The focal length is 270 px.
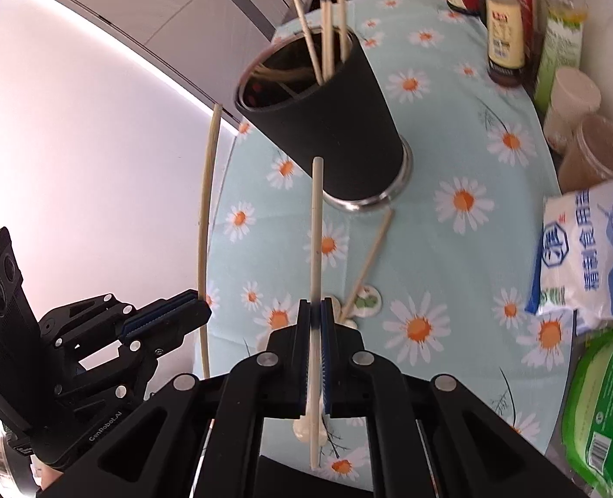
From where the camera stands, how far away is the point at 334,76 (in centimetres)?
13.9

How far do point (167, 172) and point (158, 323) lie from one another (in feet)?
4.996

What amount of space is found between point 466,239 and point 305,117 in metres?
0.183

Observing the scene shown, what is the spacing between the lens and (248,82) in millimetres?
193

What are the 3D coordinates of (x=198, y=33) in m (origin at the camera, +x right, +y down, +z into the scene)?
(-0.564, -1.093, 0.936)

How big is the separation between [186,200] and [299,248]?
1437mm

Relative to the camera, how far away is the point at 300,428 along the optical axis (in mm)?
246

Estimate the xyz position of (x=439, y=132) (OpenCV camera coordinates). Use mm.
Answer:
(153, -133, 258)

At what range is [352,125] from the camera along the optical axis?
0.178 meters

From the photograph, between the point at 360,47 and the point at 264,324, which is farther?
the point at 264,324

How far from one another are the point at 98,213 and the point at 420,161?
139.7 centimetres

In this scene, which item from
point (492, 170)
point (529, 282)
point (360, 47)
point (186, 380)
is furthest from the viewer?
point (492, 170)

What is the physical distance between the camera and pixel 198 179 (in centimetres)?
158.1

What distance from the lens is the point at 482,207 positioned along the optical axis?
0.219m

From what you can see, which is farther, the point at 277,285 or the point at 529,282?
the point at 277,285

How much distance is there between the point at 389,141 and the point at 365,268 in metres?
0.126

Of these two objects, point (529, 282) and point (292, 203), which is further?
point (292, 203)

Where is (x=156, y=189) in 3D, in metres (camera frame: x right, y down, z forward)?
(-0.857, -0.332, 1.319)

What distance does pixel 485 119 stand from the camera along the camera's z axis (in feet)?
0.754

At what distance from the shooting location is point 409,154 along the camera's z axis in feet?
0.886

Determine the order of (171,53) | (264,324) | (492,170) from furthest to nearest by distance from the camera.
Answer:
(171,53) → (264,324) → (492,170)

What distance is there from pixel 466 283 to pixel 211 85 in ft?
5.523

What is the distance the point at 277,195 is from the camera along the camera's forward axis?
35.3 centimetres
